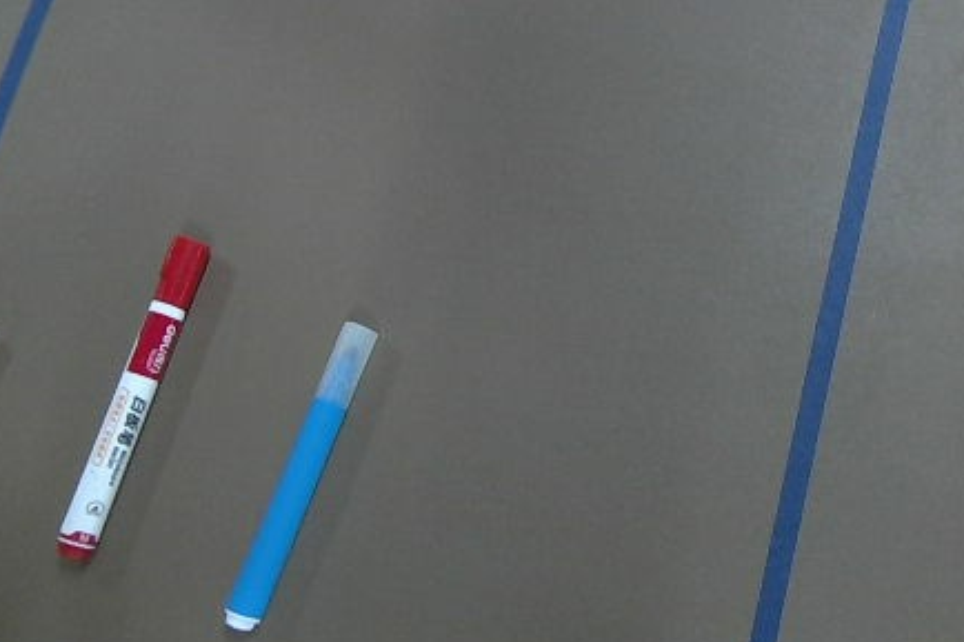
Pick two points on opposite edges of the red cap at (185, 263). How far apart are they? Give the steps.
Actual span ≈ 2.9 cm
Edges: (170, 302), (195, 240)
Apparent span = √((195 − 170)² + (302 − 240)²) = 67 px
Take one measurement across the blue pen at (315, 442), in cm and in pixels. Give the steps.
Actual span ≈ 13.3 cm
Edges: (238, 628), (363, 327)
Apparent span = √((363 − 238)² + (628 − 327)²) = 326 px
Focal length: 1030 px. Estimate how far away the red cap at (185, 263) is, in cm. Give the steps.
Depth = focal length × actual span / apparent span = 1030 × 2.9 / 67 = 44.6 cm
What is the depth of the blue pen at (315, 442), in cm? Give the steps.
Depth = focal length × actual span / apparent span = 1030 × 13.3 / 326 = 42.0 cm
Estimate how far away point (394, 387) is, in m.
0.441
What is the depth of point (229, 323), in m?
0.455
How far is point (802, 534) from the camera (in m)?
0.410
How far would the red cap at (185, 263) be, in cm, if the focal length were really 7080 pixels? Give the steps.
Depth = focal length × actual span / apparent span = 7080 × 2.9 / 67 = 306.4 cm
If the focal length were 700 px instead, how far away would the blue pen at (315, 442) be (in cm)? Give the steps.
Depth = focal length × actual span / apparent span = 700 × 13.3 / 326 = 28.6 cm
